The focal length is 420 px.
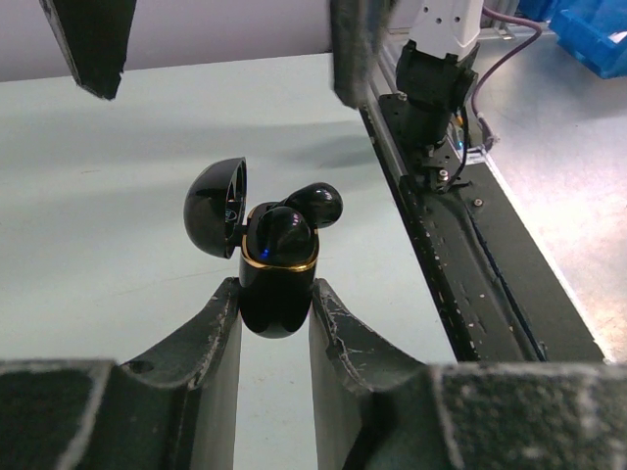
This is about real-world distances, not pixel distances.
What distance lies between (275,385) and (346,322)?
310 millimetres

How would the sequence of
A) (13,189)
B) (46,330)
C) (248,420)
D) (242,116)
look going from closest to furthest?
(248,420)
(46,330)
(13,189)
(242,116)

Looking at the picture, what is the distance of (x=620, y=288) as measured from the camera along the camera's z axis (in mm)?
466

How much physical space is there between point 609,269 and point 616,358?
10.7cm

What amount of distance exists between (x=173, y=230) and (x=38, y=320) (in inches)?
6.67

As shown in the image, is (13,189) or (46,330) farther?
(13,189)

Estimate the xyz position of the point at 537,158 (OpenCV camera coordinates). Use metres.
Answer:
(0.302, -0.104, 0.590)

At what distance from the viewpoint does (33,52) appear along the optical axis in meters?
0.704

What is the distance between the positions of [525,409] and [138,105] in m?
0.704

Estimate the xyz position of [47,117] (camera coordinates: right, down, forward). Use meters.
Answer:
(-0.408, -0.181, 0.616)

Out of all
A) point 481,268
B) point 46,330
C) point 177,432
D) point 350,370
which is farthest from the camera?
point 481,268

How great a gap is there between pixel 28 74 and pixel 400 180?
2.273 ft

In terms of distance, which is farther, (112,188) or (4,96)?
(4,96)

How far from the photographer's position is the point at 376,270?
471 millimetres

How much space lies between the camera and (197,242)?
0.110m

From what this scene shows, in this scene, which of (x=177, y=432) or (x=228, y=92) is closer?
(x=177, y=432)

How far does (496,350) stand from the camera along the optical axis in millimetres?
418

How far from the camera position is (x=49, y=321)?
0.414 meters

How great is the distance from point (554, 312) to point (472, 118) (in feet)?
1.037

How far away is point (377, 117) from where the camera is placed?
2.082ft

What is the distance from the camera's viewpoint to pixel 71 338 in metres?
0.404

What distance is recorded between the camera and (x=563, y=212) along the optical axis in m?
0.531

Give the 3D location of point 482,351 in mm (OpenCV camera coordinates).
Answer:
(162, 112, 416)
